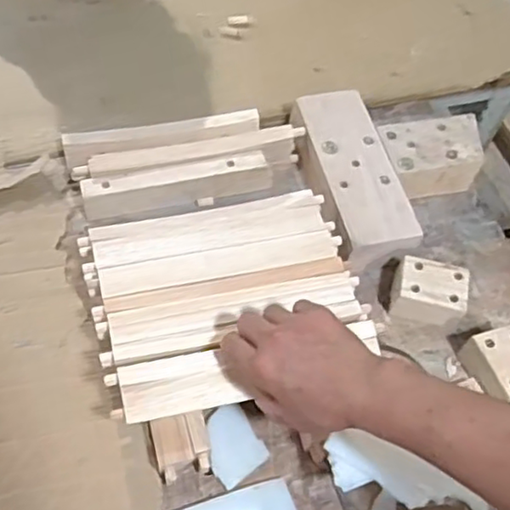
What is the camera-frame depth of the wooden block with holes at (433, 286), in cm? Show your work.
Opposite edges: (391, 286), (468, 300)
True size across the view ≈ 8.9 cm
Apparent size = sqrt((468 - 391)^2 + (300 - 286)^2) = 78 px
Focal length ≈ 650 px
Distance from the camera = focal length * true size / apparent size = 650 * 8.9 / 78 = 74.2 cm
